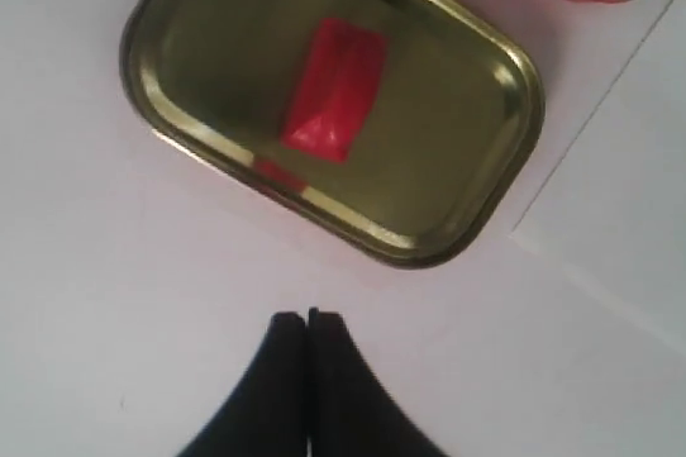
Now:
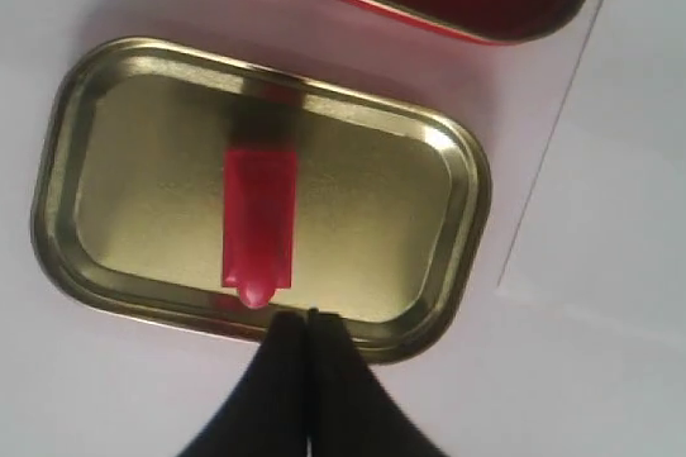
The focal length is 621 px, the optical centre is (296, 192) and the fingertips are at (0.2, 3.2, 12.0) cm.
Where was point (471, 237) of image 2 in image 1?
[506, 175]
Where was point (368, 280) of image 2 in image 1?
[407, 189]
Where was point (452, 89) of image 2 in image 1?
[528, 34]
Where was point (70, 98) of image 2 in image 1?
out of view
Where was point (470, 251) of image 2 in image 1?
[501, 188]
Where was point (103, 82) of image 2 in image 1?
out of view
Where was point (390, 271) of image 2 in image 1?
[428, 186]
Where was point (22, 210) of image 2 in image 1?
[118, 21]
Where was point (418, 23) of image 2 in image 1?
out of view
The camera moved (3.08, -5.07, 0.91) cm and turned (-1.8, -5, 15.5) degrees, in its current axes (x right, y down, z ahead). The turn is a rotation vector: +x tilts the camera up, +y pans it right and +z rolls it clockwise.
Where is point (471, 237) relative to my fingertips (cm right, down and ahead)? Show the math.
Same point in image 1: (506, 175)
Lens distortion: small
Corrected for the turn = (506, 175) rotated by (1.8, 5, -15.5) degrees = (553, 90)
Disparity in y = 90 - 237 = -147 px
Pixels from centre = 90 - 192 = -102 px
Depth = (focal length · move down - pixels from centre · move ahead) / disparity = (621 · (-5.07) - (-102) · 0.91) / (-147) = (-3148.47 - (-92.82)) / (-147) = -3055.65 / (-147) = 20.8 cm
Right of the camera = (x - centre x) · depth / focal length = (471 - 296) · 20.8 / 621 = 5.9 cm
Down from the camera = (y - centre y) · depth / focal length = (237 - 192) · 20.8 / 621 = 1.5 cm
Offset = (right, down, depth) - fingertips = (5.9, 1.5, 20.8) - (0.2, 3.2, 12.0) = (5.7, -1.7, 8.8) cm
Would closing now pinch that exact spot? no
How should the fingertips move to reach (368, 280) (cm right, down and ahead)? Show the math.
Same point in image 1: (407, 189)
Lens distortion: small
Corrected for the turn = (407, 189) rotated by (1.8, 5, -15.5) degrees = (456, 132)
Disparity in y = 132 - 280 = -148 px
Pixels from centre = 132 - 192 = -60 px
Depth = (focal length · move down - pixels from centre · move ahead) / disparity = (621 · (-5.07) - (-60) · 0.91) / (-148) = (-3148.47 - (-54.6)) / (-148) = -3093.87 / (-148) = 20.9 cm
Right of the camera = (x - centre x) · depth / focal length = (368 - 296) · 20.9 / 621 = 2.4 cm
Down from the camera = (y - centre y) · depth / focal length = (280 - 192) · 20.9 / 621 = 3.0 cm
Offset = (right, down, depth) - fingertips = (2.4, 3.0, 20.9) - (0.2, 3.2, 12.0) = (2.2, -0.2, 8.9) cm
Would closing now pinch that exact spot? no
